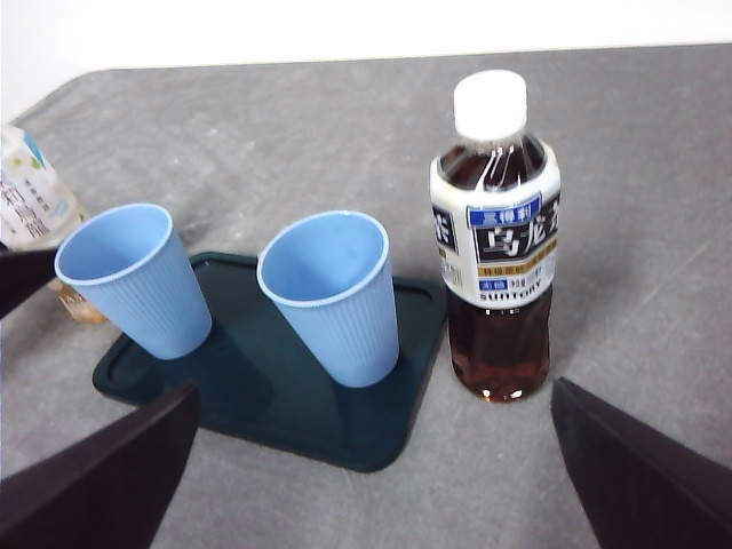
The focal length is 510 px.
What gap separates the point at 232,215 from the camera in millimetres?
544

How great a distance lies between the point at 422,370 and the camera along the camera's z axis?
0.362 metres

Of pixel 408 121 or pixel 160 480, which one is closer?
pixel 160 480

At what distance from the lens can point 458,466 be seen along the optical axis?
0.317m

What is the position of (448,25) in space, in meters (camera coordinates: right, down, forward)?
(0.095, -0.320, 0.671)

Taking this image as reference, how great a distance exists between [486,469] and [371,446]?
0.238 feet

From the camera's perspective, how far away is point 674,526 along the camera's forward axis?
0.262ft

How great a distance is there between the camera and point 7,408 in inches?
16.58

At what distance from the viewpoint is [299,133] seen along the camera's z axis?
63.2cm

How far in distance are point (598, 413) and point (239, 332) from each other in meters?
0.357

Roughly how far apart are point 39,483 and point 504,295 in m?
0.218

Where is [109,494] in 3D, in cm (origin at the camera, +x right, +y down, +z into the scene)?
(-4.5, 3.8, 8.8)

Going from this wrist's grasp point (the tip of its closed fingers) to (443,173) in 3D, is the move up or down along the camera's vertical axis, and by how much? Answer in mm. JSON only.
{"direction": "up", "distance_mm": 76}

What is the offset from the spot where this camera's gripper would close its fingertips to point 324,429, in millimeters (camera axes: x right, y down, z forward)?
(-35, 76, 224)

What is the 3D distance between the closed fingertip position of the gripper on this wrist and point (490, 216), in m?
0.128

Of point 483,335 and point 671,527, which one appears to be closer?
point 671,527

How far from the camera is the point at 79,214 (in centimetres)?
42.2

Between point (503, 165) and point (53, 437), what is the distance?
0.385 m

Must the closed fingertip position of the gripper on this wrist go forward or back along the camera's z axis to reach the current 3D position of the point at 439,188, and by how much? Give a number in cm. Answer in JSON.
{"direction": "forward", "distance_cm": 11.4}

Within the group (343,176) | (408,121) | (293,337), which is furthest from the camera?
(408,121)

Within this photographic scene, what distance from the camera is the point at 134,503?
9.6 centimetres

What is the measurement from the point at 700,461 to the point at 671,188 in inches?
16.58

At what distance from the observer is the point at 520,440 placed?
320 mm

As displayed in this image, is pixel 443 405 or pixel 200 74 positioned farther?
pixel 200 74

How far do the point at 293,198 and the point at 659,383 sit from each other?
374mm

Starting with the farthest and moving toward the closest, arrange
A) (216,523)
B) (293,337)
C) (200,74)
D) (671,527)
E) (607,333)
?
(200,74), (293,337), (607,333), (216,523), (671,527)

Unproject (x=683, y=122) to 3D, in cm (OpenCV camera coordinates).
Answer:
(29.5, -14.4, 49.7)
